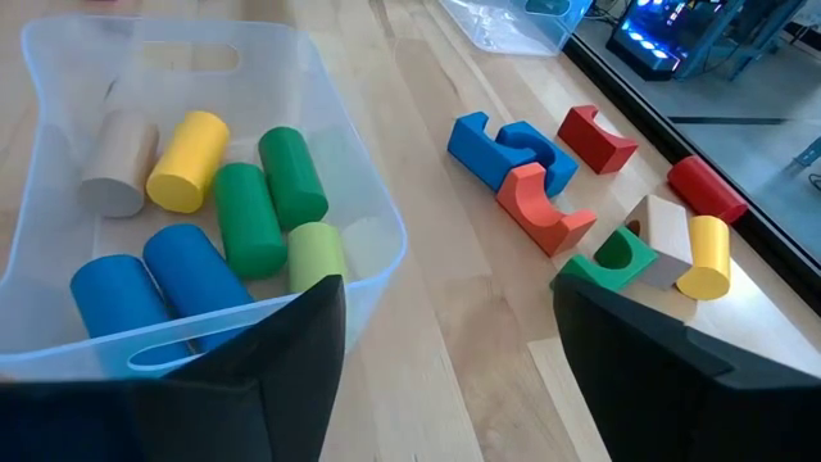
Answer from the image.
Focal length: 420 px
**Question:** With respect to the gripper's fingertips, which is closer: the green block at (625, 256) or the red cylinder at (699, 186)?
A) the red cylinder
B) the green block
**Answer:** B)

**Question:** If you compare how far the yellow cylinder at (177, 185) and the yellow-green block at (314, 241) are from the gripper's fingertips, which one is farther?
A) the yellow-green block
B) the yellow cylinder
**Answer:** B)

